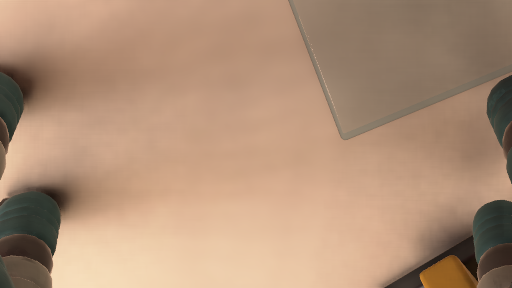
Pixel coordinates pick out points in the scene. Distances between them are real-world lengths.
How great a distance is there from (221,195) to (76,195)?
4.3 centimetres

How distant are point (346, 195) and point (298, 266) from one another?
1.32 inches

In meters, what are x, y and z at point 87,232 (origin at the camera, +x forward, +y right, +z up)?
(0.148, -0.053, -0.028)

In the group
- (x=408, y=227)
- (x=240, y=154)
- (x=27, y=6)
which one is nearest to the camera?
(x=27, y=6)

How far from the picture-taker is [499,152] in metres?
0.15

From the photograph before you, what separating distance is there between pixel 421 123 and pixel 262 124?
1.88 inches

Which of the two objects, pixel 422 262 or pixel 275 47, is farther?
pixel 422 262

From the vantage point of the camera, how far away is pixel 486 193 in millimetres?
159

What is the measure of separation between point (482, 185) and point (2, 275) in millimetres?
144

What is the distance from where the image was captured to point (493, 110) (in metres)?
0.11

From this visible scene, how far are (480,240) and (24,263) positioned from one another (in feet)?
0.37

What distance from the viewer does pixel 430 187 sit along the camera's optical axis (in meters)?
0.15

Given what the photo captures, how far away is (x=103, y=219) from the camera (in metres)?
0.15

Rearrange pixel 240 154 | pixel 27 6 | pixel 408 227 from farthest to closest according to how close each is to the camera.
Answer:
pixel 408 227, pixel 240 154, pixel 27 6

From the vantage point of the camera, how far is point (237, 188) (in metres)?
0.15

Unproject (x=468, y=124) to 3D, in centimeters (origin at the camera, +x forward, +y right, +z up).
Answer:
(14.3, 6.4, 0.6)

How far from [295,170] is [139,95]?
51mm

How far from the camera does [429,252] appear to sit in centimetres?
17.1

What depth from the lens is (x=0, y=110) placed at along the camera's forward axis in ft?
0.34

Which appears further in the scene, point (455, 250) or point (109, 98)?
point (455, 250)

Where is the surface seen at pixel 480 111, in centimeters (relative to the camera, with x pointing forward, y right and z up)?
(14.1, 6.7, 1.0)

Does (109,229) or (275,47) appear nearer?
(275,47)

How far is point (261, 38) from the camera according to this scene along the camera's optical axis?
0.12 metres
